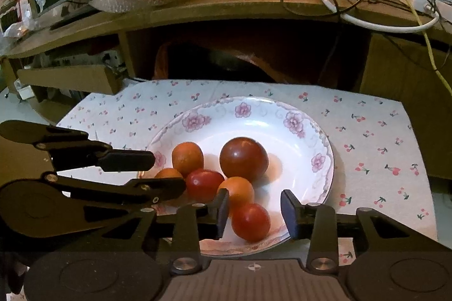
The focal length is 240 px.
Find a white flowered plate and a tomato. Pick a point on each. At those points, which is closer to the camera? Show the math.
White flowered plate: at (299, 149), depth: about 23.0 cm
Tomato: at (251, 218), depth: about 15.5 cm
Compare the depths: 15.5 < 23.0
Closer: tomato
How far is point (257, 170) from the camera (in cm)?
19.5
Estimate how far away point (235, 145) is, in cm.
19.8
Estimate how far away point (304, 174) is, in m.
0.209
